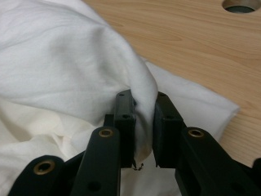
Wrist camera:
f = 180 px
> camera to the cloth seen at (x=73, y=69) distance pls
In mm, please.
100 mm
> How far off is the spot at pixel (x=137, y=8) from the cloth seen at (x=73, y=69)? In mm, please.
250 mm
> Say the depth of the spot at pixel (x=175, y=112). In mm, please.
81 mm
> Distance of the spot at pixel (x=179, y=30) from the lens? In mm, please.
251 mm
